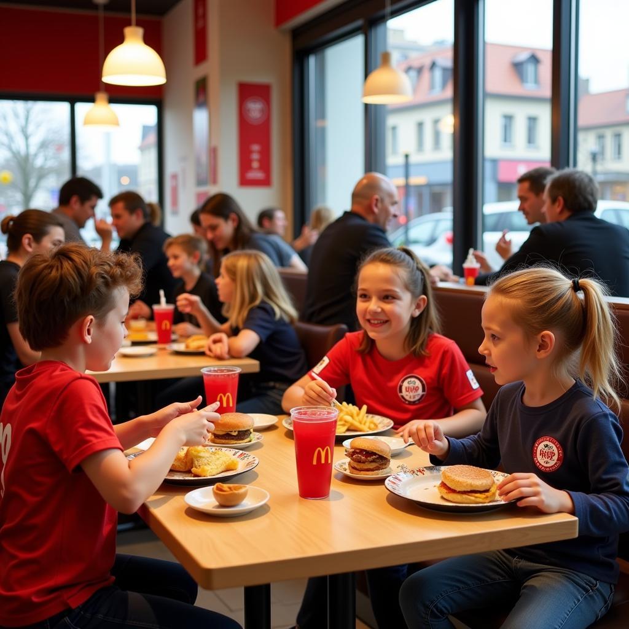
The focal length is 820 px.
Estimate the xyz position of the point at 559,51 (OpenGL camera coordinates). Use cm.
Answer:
(139, 149, -462)

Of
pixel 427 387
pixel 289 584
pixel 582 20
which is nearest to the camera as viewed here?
pixel 427 387

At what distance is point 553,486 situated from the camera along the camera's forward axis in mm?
1887

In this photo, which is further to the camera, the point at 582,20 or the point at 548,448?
the point at 582,20

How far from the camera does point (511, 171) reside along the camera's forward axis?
17.5 feet

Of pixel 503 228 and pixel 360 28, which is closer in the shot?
pixel 503 228

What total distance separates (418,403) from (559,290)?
2.56ft

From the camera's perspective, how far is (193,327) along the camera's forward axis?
4.40 m

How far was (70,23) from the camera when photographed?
9.34 m

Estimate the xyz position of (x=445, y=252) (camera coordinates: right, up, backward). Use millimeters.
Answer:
(954, 456, -5965)

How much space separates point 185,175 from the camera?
9.20 metres

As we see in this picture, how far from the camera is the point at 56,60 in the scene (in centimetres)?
934

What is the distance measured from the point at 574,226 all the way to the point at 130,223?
134 inches

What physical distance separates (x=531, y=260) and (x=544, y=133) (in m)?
1.53

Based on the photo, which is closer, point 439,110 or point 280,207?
point 439,110

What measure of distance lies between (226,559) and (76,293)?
678 mm

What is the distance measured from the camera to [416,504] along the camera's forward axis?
1677 mm

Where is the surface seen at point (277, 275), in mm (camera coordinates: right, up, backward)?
(-180, 189, -3963)

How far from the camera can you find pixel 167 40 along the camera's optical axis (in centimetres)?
959

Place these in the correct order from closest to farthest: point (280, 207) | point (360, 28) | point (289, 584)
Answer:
point (289, 584), point (360, 28), point (280, 207)

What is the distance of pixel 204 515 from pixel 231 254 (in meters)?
2.49

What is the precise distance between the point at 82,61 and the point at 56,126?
32.3 inches

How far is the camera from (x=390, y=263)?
2670 mm
